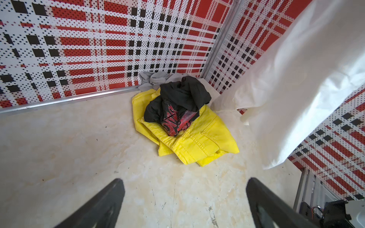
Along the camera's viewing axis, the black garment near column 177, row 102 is 16.3 inches out.
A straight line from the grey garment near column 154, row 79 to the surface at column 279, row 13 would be 24.1 inches long.
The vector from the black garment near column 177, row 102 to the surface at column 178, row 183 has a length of 9.1 inches.
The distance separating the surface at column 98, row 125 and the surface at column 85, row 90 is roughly 7.2 inches.
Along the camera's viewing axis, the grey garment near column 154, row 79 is 23.6 inches out.
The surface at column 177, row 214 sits 13.1 inches from the camera.
